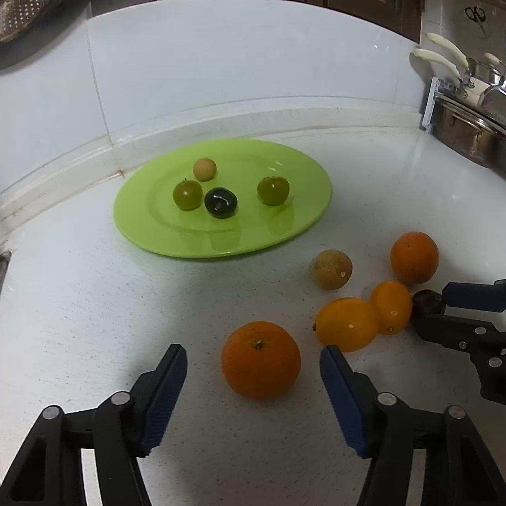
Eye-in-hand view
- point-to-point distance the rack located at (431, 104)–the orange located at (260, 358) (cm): 72.5
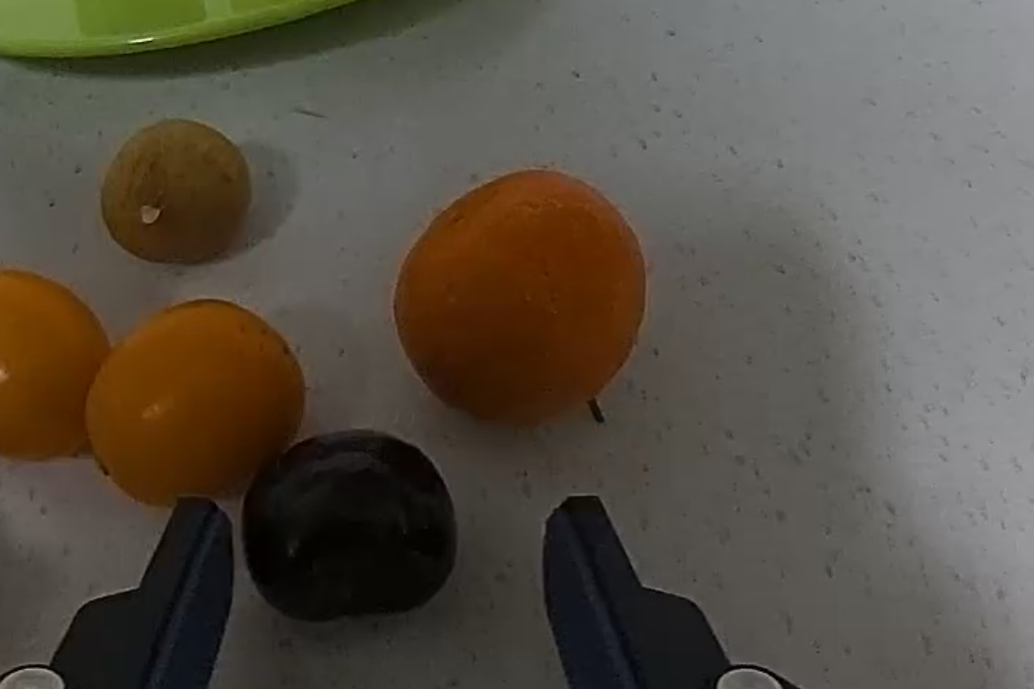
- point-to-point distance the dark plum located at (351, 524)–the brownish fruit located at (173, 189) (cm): 7.2
